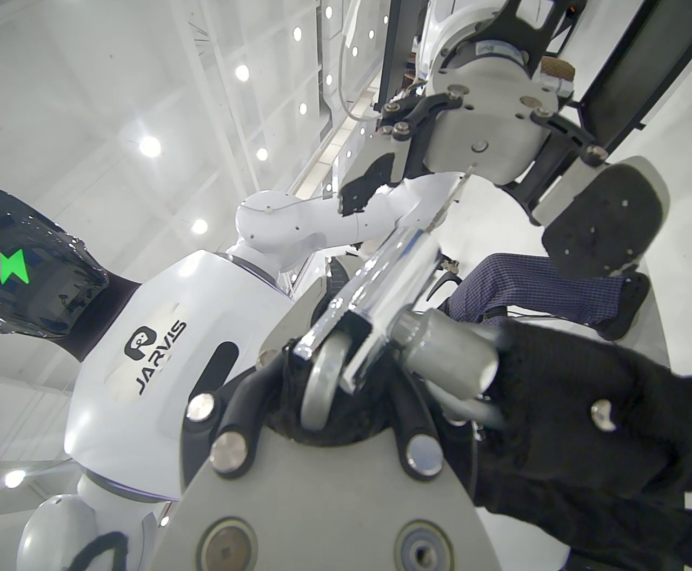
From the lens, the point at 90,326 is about 0.3 m away.
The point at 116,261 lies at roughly 3.5 m from the camera.
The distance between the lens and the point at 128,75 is 2.9 m.
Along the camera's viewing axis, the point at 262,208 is 0.4 m out.
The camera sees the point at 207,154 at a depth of 4.1 m.
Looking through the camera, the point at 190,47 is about 3.3 m away.
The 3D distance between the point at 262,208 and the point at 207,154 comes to 4.6 m.
